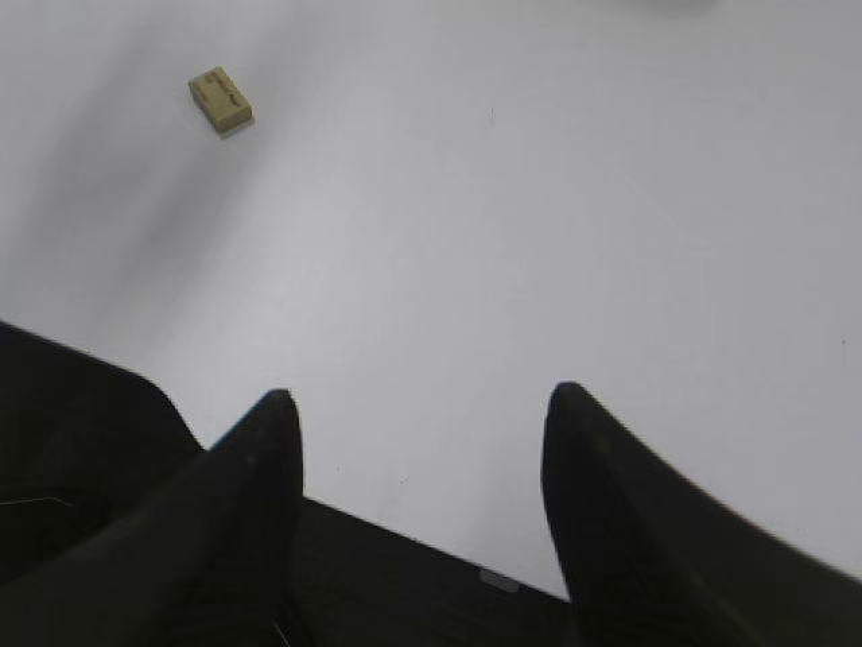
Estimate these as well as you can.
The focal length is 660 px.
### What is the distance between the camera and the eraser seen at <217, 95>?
14.3 in

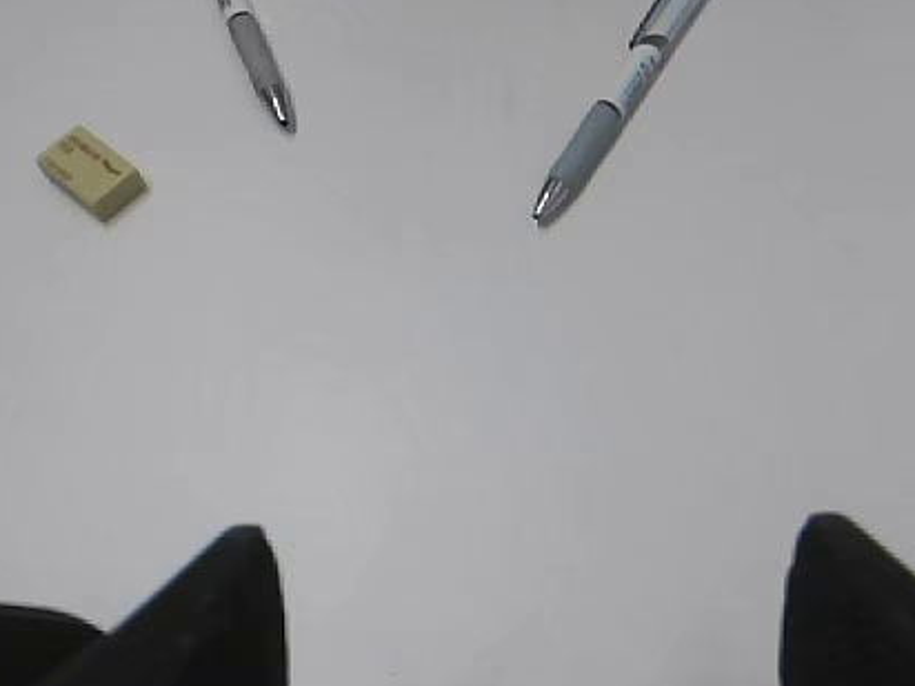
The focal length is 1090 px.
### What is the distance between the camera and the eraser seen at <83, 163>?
15.3 in

